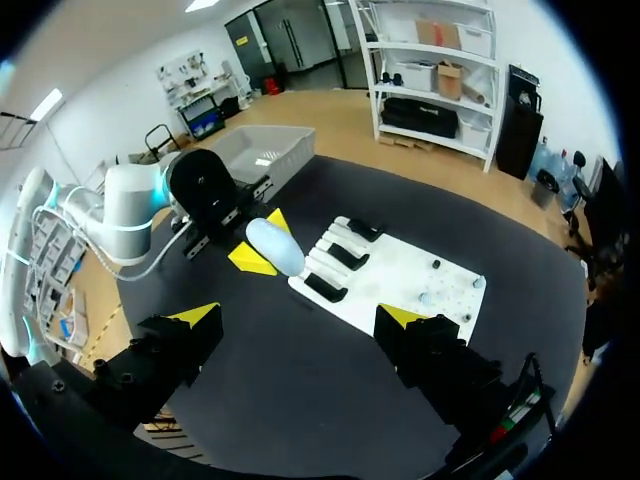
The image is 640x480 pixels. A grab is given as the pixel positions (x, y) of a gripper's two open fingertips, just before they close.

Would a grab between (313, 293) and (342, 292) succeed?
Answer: No

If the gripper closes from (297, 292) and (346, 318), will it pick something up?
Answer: No

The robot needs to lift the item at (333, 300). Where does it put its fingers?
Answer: [[319, 304], [335, 282]]

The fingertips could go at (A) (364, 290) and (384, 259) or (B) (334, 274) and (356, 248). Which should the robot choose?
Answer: B

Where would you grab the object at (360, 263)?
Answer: [[338, 273], [356, 249]]

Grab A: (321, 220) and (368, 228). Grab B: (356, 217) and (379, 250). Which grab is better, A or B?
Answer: B

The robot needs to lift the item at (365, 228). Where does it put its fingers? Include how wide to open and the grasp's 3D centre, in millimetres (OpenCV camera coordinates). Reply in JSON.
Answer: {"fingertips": [[340, 230], [390, 237]], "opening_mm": 87, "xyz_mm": [100, 0, 350]}

